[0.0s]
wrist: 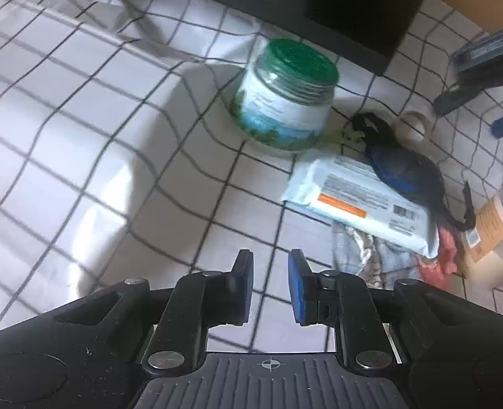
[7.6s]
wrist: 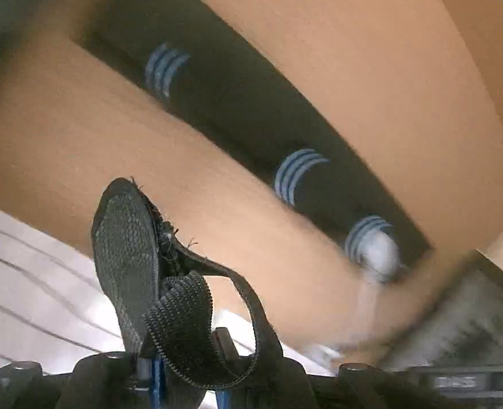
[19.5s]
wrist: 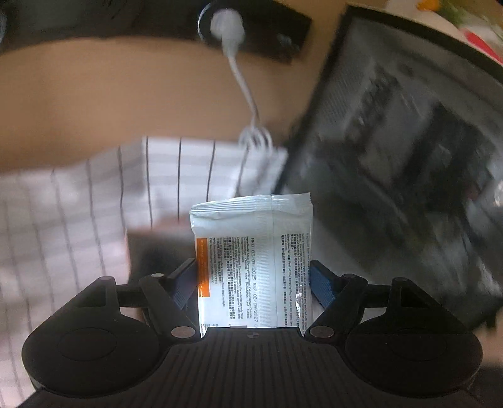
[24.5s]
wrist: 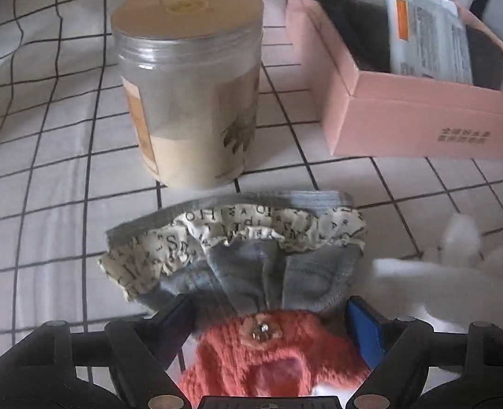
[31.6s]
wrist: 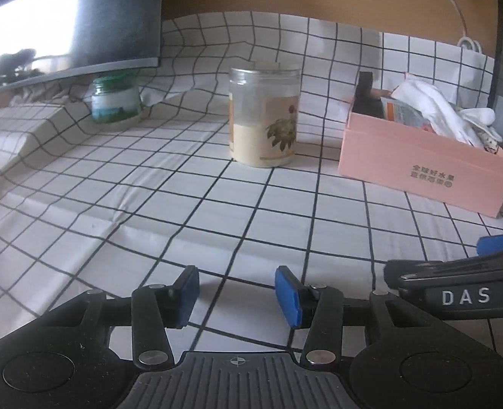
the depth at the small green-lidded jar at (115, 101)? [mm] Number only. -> 361
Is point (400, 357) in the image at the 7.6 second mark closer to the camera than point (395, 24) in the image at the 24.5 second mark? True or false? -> false
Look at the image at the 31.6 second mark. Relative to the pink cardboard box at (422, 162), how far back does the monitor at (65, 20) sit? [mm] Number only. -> 127
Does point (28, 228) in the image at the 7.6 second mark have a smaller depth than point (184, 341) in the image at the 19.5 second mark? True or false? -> false
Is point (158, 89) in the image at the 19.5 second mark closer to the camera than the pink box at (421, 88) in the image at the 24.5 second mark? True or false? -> false
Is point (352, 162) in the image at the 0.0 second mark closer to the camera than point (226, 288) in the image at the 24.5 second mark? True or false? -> false
